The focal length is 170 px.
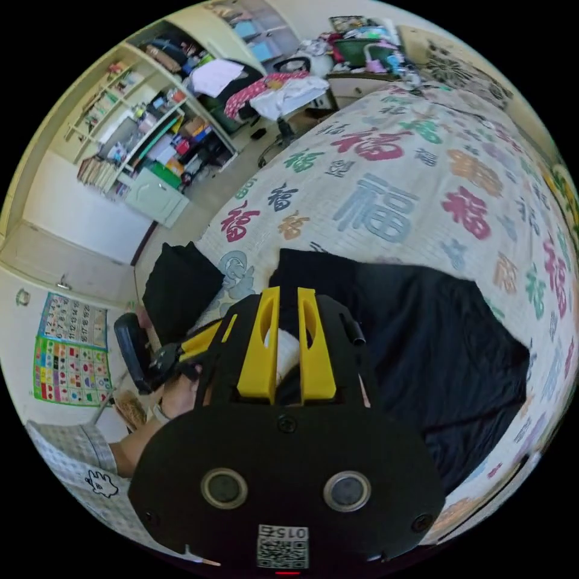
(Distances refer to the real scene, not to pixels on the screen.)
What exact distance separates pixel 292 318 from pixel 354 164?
1.127ft

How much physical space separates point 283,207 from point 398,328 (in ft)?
0.989

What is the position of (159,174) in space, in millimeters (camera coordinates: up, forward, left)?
(1134, 1110, 1240)

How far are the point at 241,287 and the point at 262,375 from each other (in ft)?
0.870

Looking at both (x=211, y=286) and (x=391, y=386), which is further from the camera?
(x=211, y=286)

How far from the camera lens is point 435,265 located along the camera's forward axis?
191 millimetres

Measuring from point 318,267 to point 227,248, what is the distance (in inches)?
8.51

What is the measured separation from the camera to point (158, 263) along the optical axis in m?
0.357

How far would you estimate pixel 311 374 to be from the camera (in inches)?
2.51

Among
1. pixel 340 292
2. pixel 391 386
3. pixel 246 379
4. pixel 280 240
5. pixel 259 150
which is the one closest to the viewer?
pixel 246 379

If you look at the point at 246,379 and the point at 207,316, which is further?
the point at 207,316

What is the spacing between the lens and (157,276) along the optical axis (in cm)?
34.9

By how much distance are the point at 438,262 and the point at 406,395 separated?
0.191 meters

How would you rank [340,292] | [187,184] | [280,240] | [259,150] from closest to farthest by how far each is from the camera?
[340,292] < [280,240] < [259,150] < [187,184]

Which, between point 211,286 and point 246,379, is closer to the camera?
point 246,379

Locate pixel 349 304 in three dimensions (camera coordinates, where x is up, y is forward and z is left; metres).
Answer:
(-0.018, 0.230, -0.087)

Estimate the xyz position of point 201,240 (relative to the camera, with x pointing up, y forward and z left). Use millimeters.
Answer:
(139, 414, 236)

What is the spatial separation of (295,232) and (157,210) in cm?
183.1

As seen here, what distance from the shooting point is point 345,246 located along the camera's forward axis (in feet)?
0.833

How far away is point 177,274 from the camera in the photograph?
330mm

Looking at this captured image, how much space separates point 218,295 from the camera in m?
0.334

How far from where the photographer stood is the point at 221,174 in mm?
1416

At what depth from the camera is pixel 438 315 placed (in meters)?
0.167
